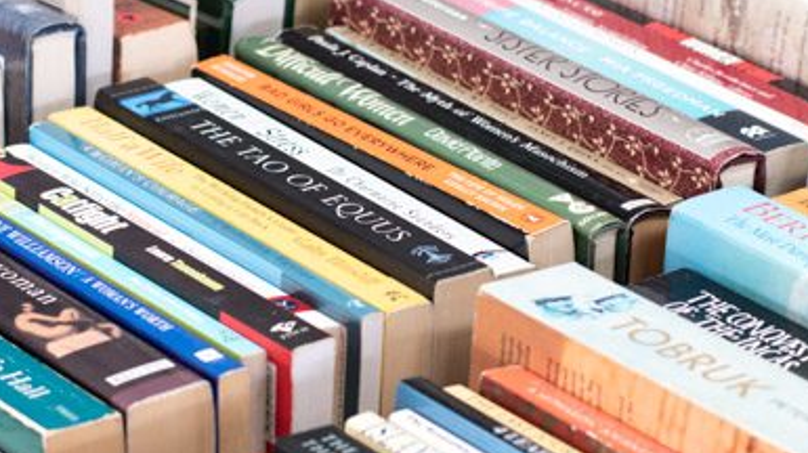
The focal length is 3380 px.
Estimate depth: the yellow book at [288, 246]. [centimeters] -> Looks like 124.9 cm.
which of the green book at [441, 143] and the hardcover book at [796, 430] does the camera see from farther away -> The green book is more distant.
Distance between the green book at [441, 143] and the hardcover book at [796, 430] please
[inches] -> Roughly 10.2 in in a straight line.
